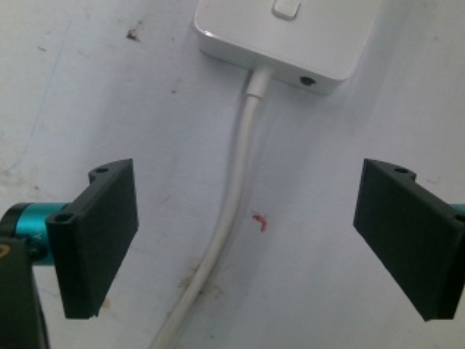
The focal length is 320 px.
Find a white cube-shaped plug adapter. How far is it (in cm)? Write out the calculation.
Position in the image: (304, 35)
Edges: (201, 46), (363, 46)
Apparent span = 363 - 201 = 162 px
Physical span ≈ 8.3 cm
Distance from the camera = focal length × physical span / apparent span = 320 × 8.3 / 162 = 16.4 cm
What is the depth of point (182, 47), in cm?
19.1
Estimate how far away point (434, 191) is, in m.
0.183
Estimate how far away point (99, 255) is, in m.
0.080
